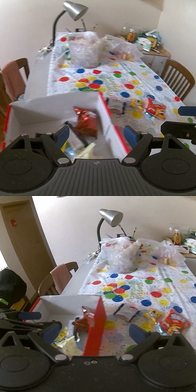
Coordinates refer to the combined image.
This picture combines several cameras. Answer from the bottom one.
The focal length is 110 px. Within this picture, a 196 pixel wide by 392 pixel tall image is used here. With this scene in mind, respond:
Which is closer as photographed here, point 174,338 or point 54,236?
point 174,338

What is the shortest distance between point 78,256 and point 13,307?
1.335 metres

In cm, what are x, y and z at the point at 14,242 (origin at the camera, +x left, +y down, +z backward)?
(156.3, -100.0, -150.8)

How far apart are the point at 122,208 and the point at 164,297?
87.0 cm

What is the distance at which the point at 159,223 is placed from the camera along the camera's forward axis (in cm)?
79.0

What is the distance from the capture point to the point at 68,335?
345 mm

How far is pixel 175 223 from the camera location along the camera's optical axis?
0.729m

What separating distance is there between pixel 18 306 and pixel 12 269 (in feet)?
2.227

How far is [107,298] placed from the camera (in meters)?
0.505

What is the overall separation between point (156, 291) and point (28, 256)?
2384mm

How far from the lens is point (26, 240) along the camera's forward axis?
1823 millimetres

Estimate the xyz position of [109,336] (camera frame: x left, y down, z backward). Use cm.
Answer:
(-4.0, 14.1, -36.1)

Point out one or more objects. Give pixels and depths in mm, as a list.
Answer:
- dotted tablecloth (165, 292): 451 mm
- white packet (127, 314): 395 mm
- desk lamp (110, 217): 644 mm
- red snack bag (175, 324): 294 mm
- small yellow pack (153, 315): 356 mm

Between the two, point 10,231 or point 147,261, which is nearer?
point 147,261

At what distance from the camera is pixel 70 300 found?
41.7 centimetres

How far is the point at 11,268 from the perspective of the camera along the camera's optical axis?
1.525 meters

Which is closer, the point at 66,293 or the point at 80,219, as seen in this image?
the point at 66,293

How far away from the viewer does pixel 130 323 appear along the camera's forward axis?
14.98 inches
